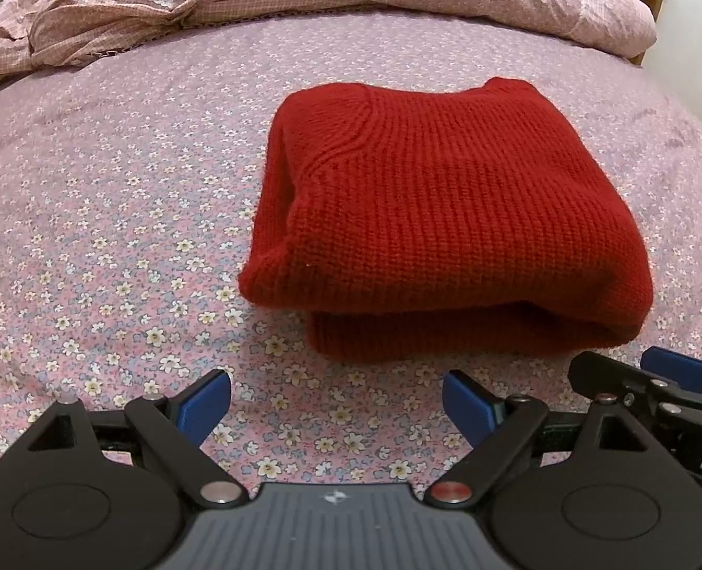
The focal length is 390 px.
**Question:** Which lies at the greater depth: the flowered pink bed sheet at (93, 229) or the surface at (373, 463)? Answer in a sentence.
**Answer:** Of the pair the flowered pink bed sheet at (93, 229) and the surface at (373, 463), the one farther out is the flowered pink bed sheet at (93, 229).

**Question:** Point to a red knitted sweater.
**Answer:** (448, 217)

**Question:** What is the depth separation between the surface at (183, 462) and the surface at (231, 260), the farther of the two? Measure in centimeters. Answer in a sentence.
**Answer:** The depth gap between the surface at (183, 462) and the farther surface at (231, 260) is 17.0 centimeters.

